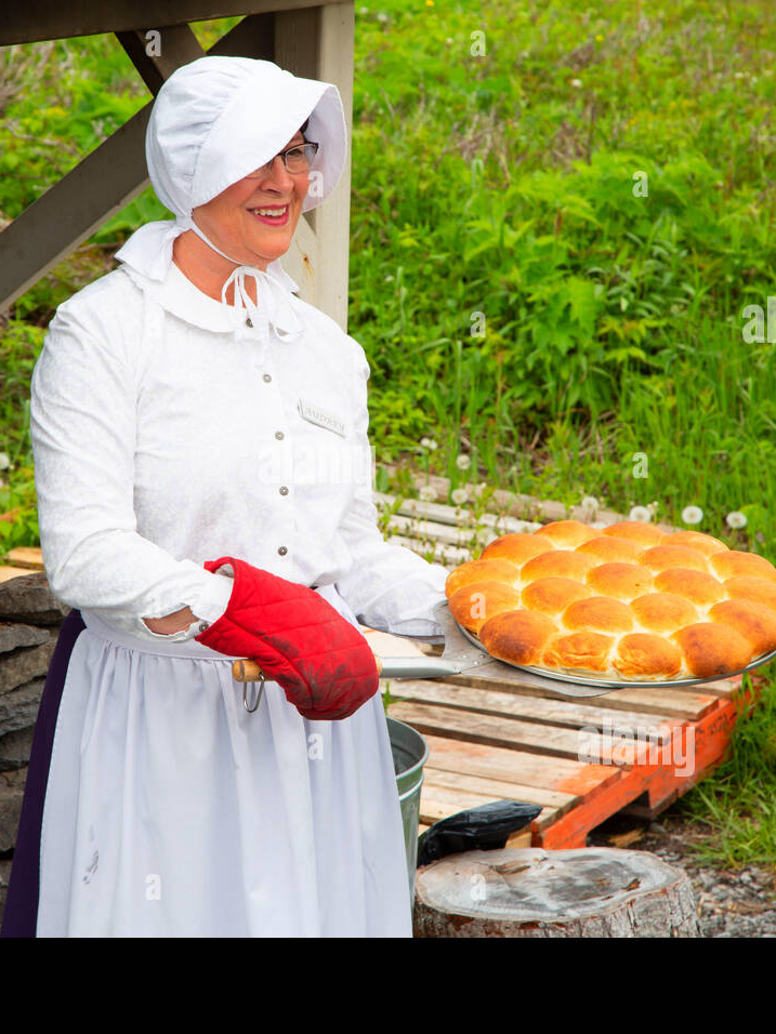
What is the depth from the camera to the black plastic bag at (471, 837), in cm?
388.9
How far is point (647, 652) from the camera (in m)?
2.658
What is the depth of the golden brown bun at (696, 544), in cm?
311.1
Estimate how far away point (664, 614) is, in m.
2.801
